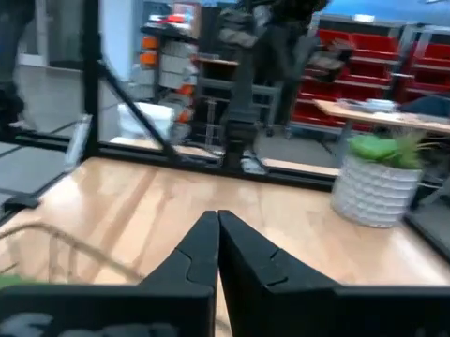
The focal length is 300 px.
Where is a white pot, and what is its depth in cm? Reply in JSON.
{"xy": [375, 187], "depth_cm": 56.2}
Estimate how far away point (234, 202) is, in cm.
62.5
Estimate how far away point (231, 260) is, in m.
0.081
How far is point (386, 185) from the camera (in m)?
0.553
